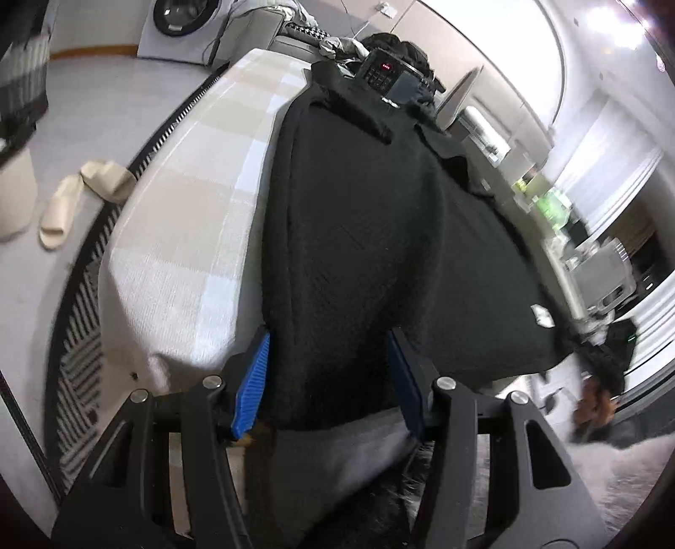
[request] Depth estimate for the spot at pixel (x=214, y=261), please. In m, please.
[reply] Approximately 0.148 meters.
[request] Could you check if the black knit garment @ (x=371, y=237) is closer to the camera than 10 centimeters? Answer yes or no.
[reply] no
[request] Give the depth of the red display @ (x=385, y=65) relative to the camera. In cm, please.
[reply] Somewhere near 93.9 centimeters.
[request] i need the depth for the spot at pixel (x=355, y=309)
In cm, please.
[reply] Around 18.0 centimeters.
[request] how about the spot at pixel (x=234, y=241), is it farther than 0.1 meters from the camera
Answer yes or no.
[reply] yes
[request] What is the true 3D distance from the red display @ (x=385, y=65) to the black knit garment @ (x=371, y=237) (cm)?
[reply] Roughly 117.8 centimeters.
